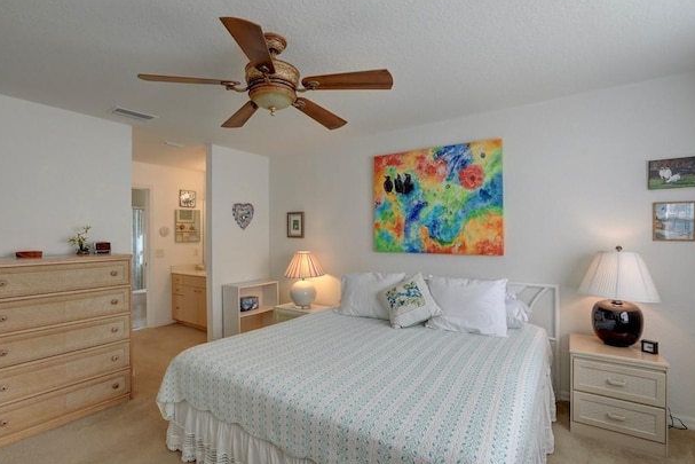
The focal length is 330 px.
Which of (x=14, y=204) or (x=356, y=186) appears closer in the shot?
(x=14, y=204)

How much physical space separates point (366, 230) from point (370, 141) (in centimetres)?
97

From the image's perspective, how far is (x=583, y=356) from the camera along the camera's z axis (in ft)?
7.46

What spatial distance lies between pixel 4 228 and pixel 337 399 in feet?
9.26

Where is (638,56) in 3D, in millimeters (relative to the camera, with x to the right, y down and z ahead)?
(1797, -1083, 2103)

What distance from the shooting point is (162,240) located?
16.6 feet

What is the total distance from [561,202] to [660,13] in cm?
135

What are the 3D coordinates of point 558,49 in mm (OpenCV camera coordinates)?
(1247, -1078, 2006)

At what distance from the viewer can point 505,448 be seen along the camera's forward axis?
3.80 feet

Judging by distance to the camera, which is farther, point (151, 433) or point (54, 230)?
point (54, 230)

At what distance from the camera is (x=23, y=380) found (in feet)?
7.35

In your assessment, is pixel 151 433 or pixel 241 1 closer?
pixel 241 1

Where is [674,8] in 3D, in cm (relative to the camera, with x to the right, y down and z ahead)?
(159, -108, 165)

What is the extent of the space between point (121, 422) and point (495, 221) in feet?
11.0

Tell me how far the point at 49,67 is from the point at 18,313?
1.64 m

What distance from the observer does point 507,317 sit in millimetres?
2588

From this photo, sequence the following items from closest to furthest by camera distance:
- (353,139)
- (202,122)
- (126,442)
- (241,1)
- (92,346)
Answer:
1. (241,1)
2. (126,442)
3. (92,346)
4. (202,122)
5. (353,139)

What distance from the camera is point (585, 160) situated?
104 inches

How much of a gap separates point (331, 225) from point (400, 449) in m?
2.91

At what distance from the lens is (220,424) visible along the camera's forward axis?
1.79 m

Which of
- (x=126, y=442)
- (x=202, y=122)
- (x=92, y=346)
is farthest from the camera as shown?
(x=202, y=122)

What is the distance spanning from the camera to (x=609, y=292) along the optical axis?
2.24 meters

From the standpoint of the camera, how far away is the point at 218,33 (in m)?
1.76
